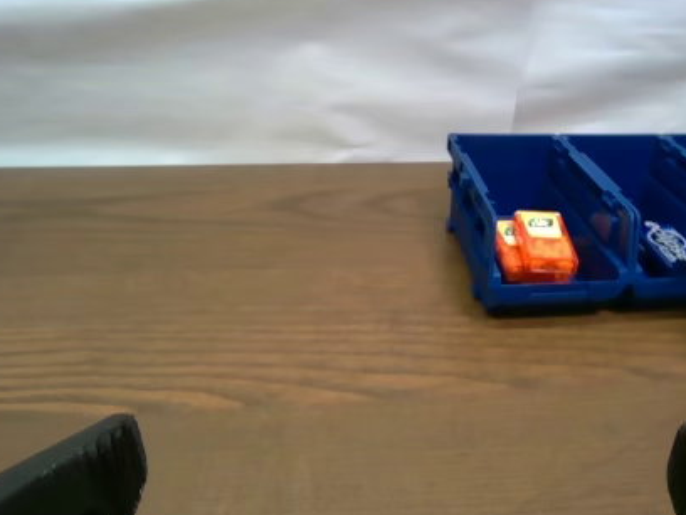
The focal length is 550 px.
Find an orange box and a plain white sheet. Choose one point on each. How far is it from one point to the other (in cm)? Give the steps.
Orange box: at (547, 249), depth: about 38.6 cm
Plain white sheet: at (64, 56), depth: about 52.7 cm
Difference in the image plane: about 47.0 cm
Depth difference = 52.7 - 38.6 = 14.1 cm
Total distance = sqrt(difference in the image plane^2 + depth difference^2) = sqrt(47.0^2 + 14.1^2) = 49.1 cm
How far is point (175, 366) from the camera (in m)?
0.34
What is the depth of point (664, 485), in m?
0.28
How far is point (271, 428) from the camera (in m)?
0.30
